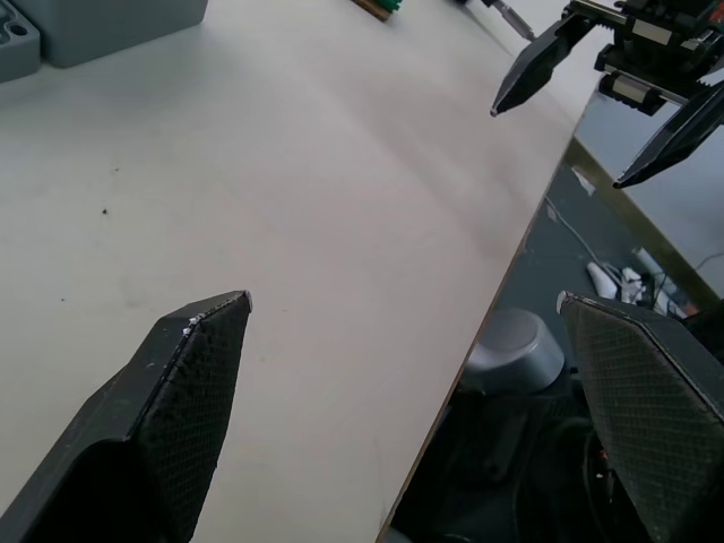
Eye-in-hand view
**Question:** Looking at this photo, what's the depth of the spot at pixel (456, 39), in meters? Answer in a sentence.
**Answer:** Along the camera's viewing axis, the spot at pixel (456, 39) is 0.325 m out.

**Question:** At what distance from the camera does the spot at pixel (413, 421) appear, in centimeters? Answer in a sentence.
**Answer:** The spot at pixel (413, 421) appears at a camera distance of 16.1 cm.

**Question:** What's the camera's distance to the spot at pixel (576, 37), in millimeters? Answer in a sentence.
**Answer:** The distance from the camera to the spot at pixel (576, 37) is 255 mm.

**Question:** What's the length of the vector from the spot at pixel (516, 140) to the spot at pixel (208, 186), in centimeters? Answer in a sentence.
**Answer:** A string stretched from the spot at pixel (516, 140) to the spot at pixel (208, 186) would measure 21.4 cm.

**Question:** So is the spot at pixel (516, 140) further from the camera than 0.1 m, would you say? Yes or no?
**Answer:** Yes.

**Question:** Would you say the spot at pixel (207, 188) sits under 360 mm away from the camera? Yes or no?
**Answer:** Yes.

